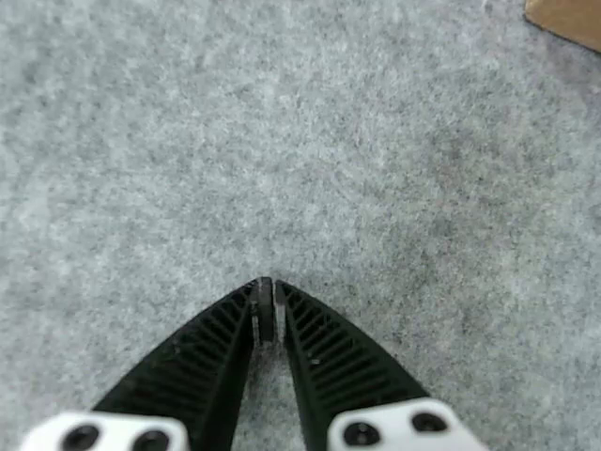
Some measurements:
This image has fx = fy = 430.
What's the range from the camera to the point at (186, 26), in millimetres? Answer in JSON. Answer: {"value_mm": 131}
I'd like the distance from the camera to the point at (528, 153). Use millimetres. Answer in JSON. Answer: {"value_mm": 144}
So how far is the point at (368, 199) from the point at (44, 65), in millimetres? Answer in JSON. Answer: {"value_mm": 105}
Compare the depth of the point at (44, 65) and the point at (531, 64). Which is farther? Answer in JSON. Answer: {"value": "point at (531, 64)"}
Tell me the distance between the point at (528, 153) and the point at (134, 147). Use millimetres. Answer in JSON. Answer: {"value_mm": 127}
